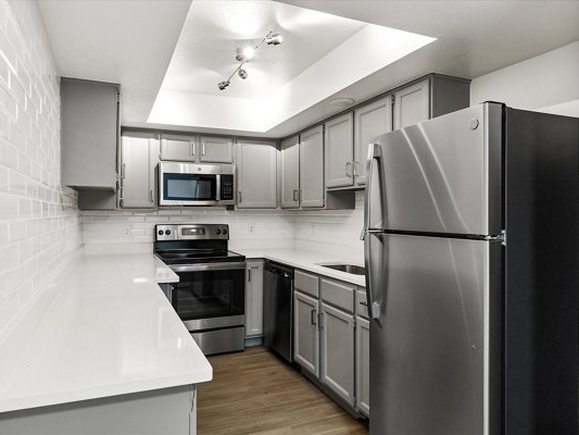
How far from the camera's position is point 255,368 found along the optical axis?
3428mm

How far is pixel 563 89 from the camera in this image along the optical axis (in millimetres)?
2046

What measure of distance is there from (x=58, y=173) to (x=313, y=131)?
2.15 meters

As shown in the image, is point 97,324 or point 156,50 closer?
point 97,324

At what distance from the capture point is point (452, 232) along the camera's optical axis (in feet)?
5.27

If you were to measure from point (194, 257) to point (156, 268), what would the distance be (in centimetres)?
94

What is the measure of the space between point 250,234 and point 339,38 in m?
2.45

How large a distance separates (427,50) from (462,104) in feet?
1.79

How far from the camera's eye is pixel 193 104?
376 cm

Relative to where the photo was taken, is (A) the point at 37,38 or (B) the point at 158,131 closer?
(A) the point at 37,38

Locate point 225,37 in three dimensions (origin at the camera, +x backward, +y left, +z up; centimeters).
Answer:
(-258, 41, 114)

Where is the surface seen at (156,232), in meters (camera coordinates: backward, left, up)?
(-4.02, 1.31, -0.15)

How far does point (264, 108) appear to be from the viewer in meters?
4.02

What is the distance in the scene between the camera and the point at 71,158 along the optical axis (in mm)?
2385

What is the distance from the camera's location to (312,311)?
304cm

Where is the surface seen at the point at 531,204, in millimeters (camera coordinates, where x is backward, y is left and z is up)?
(-1559, -902, 46)

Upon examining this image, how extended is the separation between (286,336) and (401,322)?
179 centimetres

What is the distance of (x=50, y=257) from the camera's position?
186cm

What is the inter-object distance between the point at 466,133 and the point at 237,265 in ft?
8.55

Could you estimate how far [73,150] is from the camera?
2391 mm

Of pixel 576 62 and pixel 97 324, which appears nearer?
pixel 97 324

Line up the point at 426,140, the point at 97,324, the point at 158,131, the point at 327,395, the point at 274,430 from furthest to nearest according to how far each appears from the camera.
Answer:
the point at 158,131 → the point at 327,395 → the point at 274,430 → the point at 426,140 → the point at 97,324

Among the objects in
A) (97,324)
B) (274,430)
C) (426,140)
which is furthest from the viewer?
(274,430)
